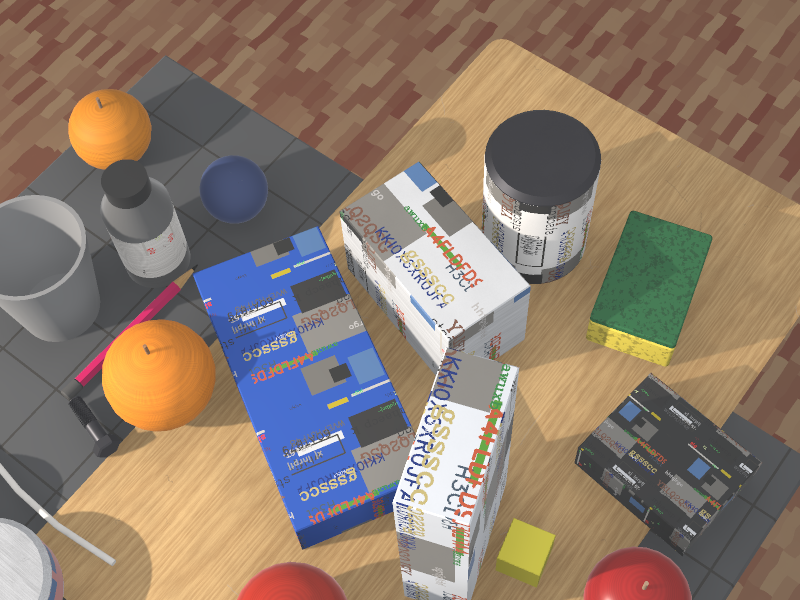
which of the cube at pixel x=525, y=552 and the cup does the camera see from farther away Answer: the cup
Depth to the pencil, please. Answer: 86.1 cm
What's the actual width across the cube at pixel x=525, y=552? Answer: 2.7 cm
